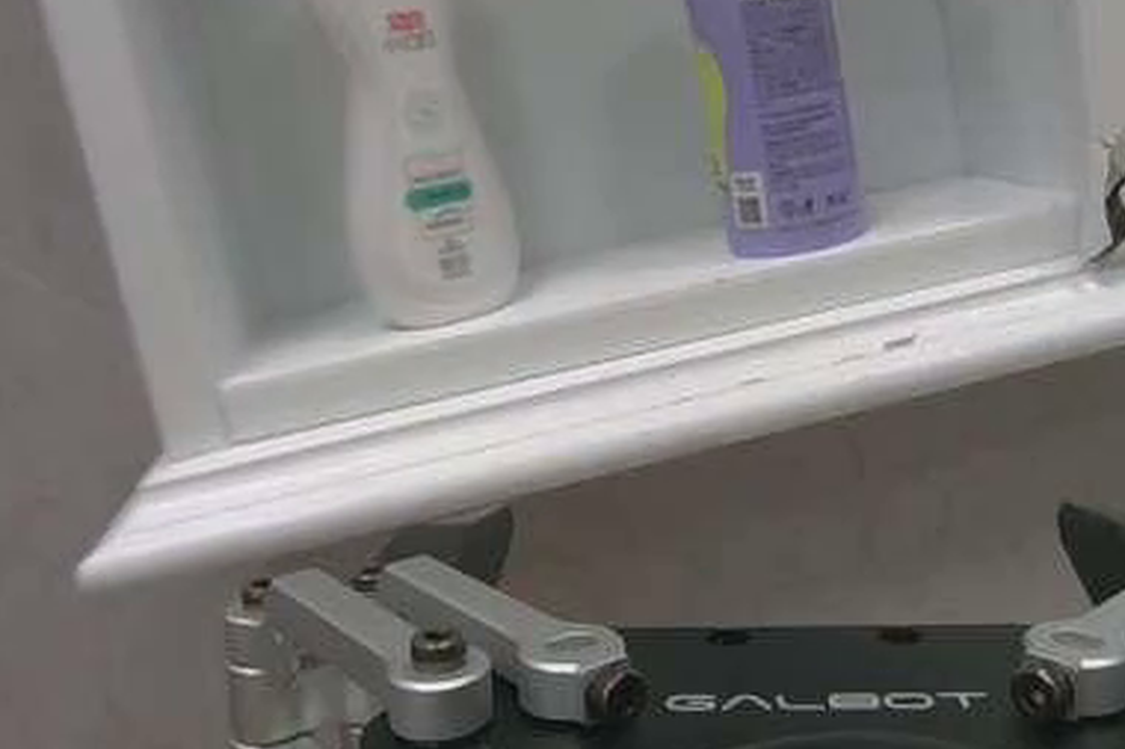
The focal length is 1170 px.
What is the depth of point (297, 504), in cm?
30.1
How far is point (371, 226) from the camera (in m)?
0.338
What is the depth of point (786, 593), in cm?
46.0
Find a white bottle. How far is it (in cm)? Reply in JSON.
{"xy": [430, 211], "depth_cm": 33.7}
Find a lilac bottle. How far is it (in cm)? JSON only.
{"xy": [786, 170], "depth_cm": 35.0}
